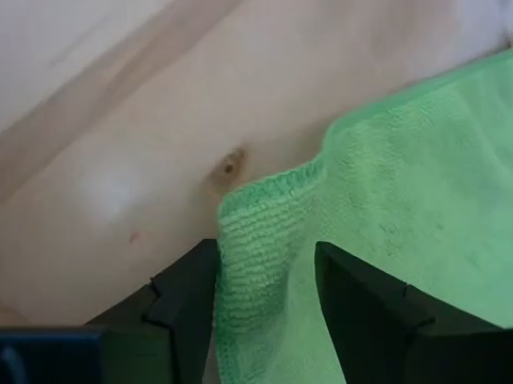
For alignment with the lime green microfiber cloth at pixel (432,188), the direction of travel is right.
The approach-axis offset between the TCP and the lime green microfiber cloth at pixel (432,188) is 2 inches.
